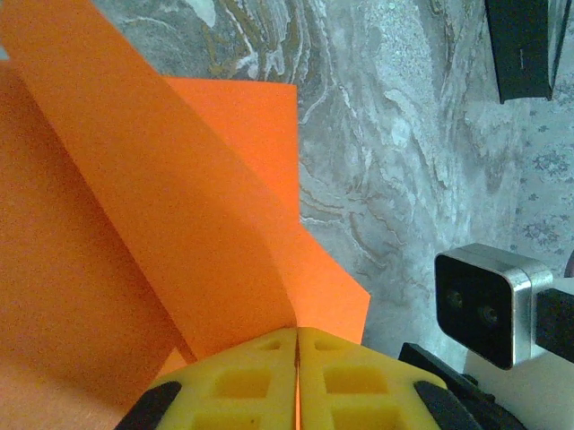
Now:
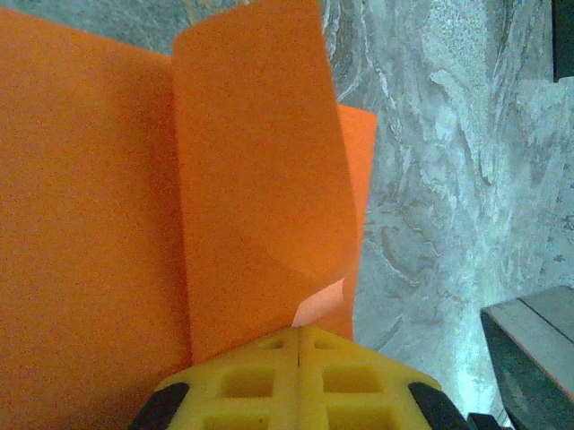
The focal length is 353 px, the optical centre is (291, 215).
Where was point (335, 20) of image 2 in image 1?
[307, 50]
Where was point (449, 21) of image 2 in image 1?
[398, 52]
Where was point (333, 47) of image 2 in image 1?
[306, 69]
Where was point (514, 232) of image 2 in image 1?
[474, 234]
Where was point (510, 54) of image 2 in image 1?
[455, 78]
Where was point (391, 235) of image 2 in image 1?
[358, 219]
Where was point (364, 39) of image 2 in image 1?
[329, 65]
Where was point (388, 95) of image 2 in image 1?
[350, 107]
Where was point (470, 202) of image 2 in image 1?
[428, 201]
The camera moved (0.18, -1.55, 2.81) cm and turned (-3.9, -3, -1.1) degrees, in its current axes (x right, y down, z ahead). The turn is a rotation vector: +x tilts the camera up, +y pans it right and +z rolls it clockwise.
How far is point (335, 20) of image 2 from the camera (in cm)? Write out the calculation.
Same point in image 1: (307, 50)
Lens distortion: small
With the camera's turn undone = (307, 50) rotated by (3.9, 3, 1.1) degrees = (330, 19)
Parallax in x = 330 - 335 = -5 px, too small to triangulate
Estimated depth ≈ 8.7 cm
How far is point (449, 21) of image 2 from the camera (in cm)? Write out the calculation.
Same point in image 1: (398, 52)
Lens distortion: small
With the camera's turn undone = (398, 52) rotated by (3.9, 3, 1.1) degrees = (426, 21)
Parallax in x = 426 - 449 = -23 px
Pixels from centre = 426 - 291 = 135 px
Depth = (focal length * move right - pixels from centre * move ahead) / parallax = (353 * 0.18 - 135 * 2.81) / (-23) = (63.54 - 379.35) / (-23) = -315.81 / (-23) = 13.7 cm
